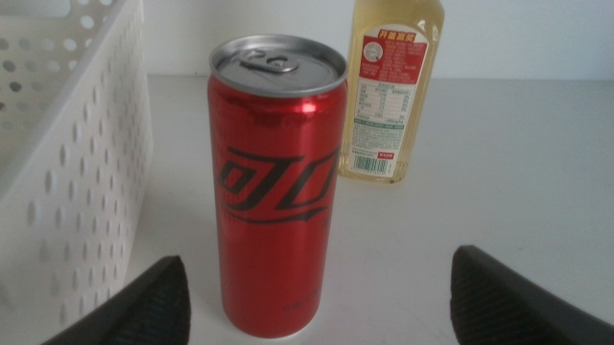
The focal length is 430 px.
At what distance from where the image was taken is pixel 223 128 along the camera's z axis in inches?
6.38

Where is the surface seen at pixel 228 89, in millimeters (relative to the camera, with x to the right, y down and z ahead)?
(-27, -29, 154)

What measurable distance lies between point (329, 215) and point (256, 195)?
0.046 meters

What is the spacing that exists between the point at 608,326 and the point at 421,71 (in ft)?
0.812

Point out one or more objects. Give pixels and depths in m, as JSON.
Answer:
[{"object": "basket wall", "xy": [72, 172], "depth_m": 0.167}, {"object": "can", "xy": [276, 182], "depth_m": 0.168}]

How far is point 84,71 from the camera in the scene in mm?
174

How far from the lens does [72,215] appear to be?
0.169m

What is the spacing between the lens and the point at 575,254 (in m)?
0.305

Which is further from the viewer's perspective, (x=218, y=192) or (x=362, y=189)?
(x=362, y=189)

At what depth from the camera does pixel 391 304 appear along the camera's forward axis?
0.856 feet

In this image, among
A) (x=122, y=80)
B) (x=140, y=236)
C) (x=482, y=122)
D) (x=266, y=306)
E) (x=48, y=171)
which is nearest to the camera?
(x=48, y=171)

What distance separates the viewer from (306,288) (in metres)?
0.219

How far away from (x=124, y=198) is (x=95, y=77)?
0.090 meters

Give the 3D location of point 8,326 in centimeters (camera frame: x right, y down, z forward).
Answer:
(-8.7, 4.5, 12.7)

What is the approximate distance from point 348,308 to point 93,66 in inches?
7.27

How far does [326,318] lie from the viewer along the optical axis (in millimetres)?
251

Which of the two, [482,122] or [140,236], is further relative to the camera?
[482,122]

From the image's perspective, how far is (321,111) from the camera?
15.9cm
